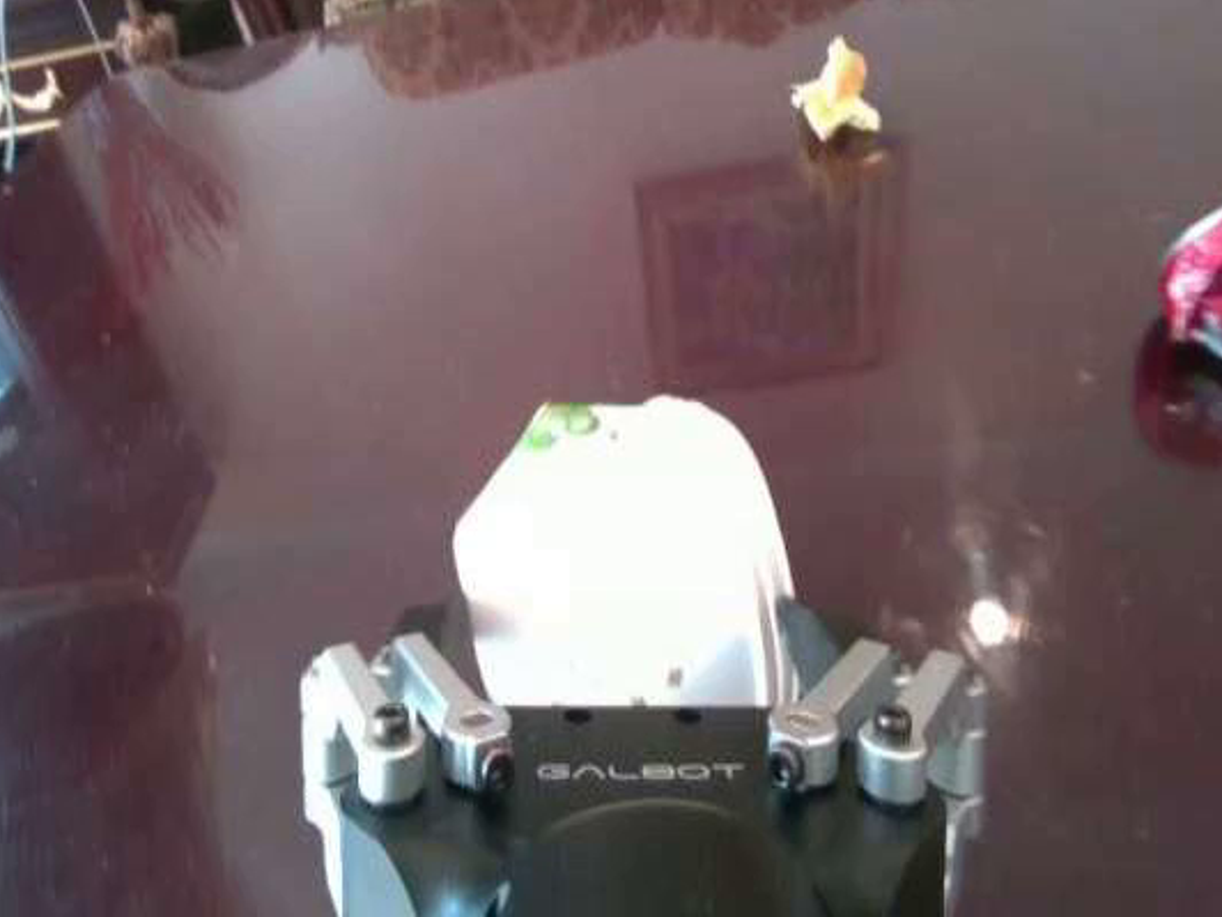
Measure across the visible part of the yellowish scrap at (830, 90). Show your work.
Physical size ≈ 4.6 cm
Endpoints: (792, 101), (863, 82)
Apparent size = √((863 - 792)² + (101 - 82)²) = 73 px
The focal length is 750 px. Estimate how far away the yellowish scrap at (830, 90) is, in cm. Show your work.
Depth = focal length · physical size / apparent size = 750 · 4.6 / 73 = 47.3 cm
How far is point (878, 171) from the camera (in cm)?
44.6
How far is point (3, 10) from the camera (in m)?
1.328
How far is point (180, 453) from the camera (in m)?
0.393
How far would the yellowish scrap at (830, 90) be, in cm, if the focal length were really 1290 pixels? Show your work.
Depth = focal length · physical size / apparent size = 1290 · 4.6 / 73 = 81.3 cm
